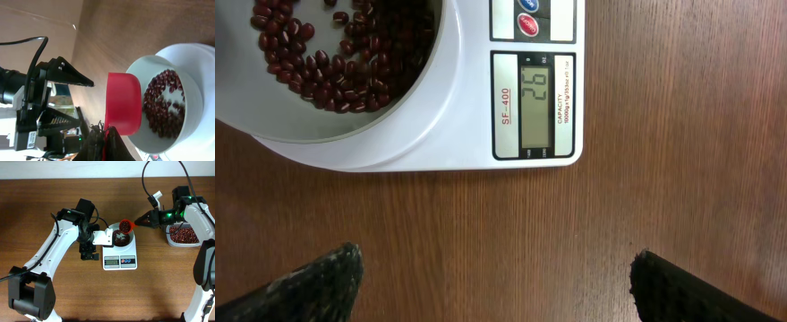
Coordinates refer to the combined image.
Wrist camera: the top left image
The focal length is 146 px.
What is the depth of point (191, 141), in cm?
17.1
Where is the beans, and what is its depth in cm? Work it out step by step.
Pixel: (164, 105)
Opposite edges: (161, 138), (167, 69)
Apparent span = √((167 − 161)² + (138 − 69)²) = 69 px
Physical span ≈ 9.5 cm
Depth = focal length × physical span ÷ apparent span = 146 × 9.5 ÷ 69 = 20.1 cm
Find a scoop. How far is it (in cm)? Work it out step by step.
Pixel: (122, 103)
Opposite edges: (122, 135), (125, 73)
Apparent span = √((125 − 122)² + (135 − 73)²) = 62 px
Physical span ≈ 5.1 cm
Depth = focal length × physical span ÷ apparent span = 146 × 5.1 ÷ 62 = 12.0 cm
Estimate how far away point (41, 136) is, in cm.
26.5
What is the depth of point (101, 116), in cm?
49.6
